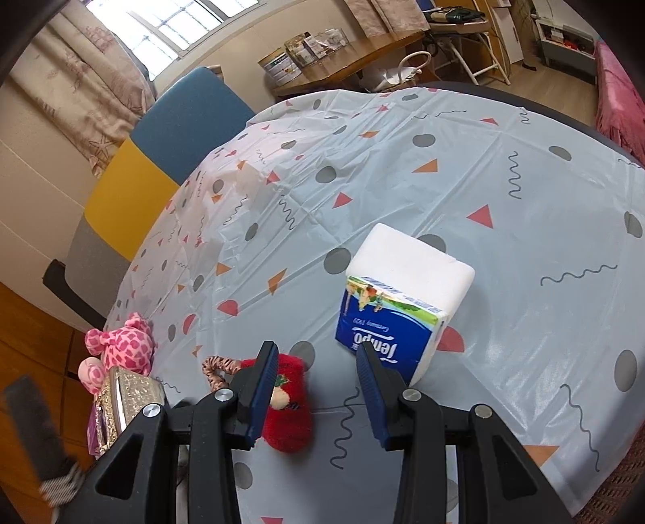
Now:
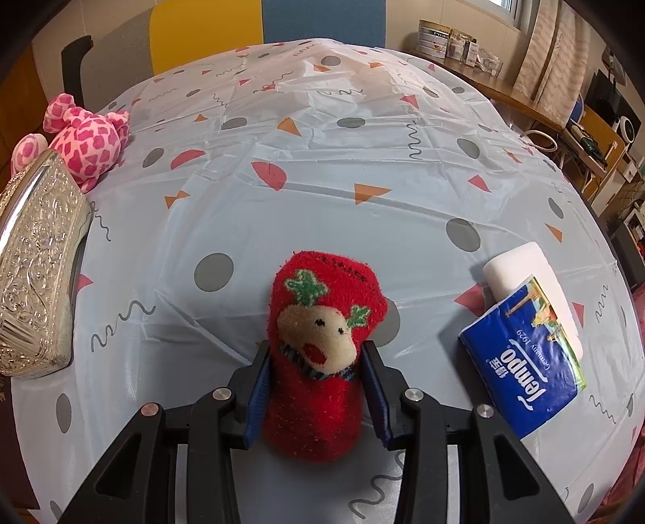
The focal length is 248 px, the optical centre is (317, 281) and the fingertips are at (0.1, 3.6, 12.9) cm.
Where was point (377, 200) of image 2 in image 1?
[281, 282]
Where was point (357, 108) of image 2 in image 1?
[251, 213]
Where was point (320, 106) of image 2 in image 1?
[230, 235]
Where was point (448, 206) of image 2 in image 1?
[322, 247]
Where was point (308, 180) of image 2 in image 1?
[247, 298]
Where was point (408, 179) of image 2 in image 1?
[294, 248]
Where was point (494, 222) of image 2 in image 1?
[358, 226]
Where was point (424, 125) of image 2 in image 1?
[288, 191]
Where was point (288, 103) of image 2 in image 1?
[213, 249]
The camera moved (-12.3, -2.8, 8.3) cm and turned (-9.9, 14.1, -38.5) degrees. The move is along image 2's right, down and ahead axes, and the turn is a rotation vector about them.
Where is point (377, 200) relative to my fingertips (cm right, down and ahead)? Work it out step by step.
Match in image 1: (281, 282)
Lens distortion: small
Corrected for the turn = (281, 282) rotated by (9.9, -14.1, 38.5) degrees = (241, 195)
Parallax in x = 241 - 377 = -136 px
Pixels from centre = 241 - 317 = -76 px
Depth = (focal length × move right - pixels from centre × move ahead) / parallax = (248 × (-12.3) - (-76) × 8.3) / (-136) = (-3050.4 - (-630.8)) / (-136) = -2419.6 / (-136) = 17.8 cm
Right of the camera ≈ 4.6 cm
Down from the camera ≈ -6.2 cm
From the fingertips = (right, down, depth) - fingertips = (4.6, -6.2, 17.8) - (0.1, 3.6, 12.9) = (4.5, -9.8, 4.9) cm
If I closed now, would that point be between the fingertips? no
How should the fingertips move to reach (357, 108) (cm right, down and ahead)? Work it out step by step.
Match in image 1: (251, 213)
Lens distortion: too large to triangulate
Depth ≈ 23.6 cm
Right of the camera ≈ 4.8 cm
Down from the camera ≈ -20.3 cm
From the fingertips = (right, down, depth) - fingertips = (4.8, -20.3, 23.6) - (0.1, 3.6, 12.9) = (4.7, -23.9, 10.7) cm
If I closed now, would that point be between the fingertips? no
